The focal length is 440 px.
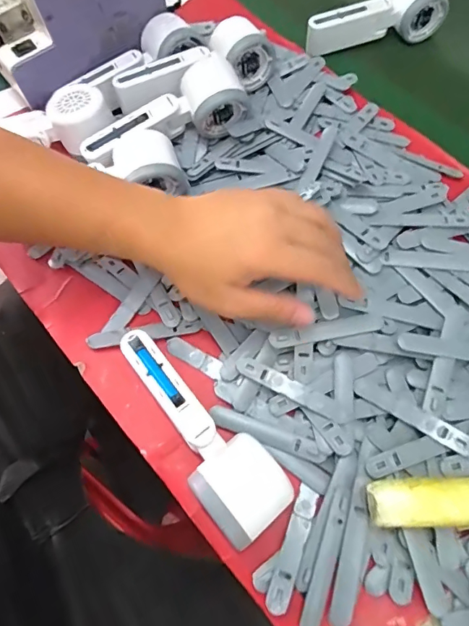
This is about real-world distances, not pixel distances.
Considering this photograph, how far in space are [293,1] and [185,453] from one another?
63.1 centimetres

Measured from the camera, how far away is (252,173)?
0.43 m

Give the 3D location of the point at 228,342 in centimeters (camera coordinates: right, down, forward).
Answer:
(-0.5, 2.5, 38.1)

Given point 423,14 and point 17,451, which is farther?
point 423,14

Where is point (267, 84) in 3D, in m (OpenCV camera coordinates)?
(0.037, -0.253, 0.471)

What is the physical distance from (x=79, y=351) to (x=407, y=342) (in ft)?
0.89

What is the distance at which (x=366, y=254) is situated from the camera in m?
0.38

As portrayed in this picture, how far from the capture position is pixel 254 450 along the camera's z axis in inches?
12.49

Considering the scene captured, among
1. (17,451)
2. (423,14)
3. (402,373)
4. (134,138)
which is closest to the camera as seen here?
(402,373)

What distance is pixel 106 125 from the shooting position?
1.343ft

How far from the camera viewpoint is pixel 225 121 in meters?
0.43

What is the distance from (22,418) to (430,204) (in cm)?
50.8

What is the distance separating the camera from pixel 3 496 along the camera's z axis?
0.41 metres

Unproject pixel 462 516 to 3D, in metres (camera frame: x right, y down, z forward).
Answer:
(0.151, 0.134, 0.298)

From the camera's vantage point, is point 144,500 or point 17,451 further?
point 144,500

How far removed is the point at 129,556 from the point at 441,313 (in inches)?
15.43

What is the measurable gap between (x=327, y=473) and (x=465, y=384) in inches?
5.14

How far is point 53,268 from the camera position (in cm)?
40.7

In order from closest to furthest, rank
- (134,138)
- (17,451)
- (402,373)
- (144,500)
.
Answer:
(402,373) < (134,138) < (17,451) < (144,500)

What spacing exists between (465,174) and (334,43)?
0.23m

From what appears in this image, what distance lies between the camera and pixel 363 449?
1.122 ft

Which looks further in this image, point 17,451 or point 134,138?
point 17,451

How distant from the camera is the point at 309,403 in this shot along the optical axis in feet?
1.14
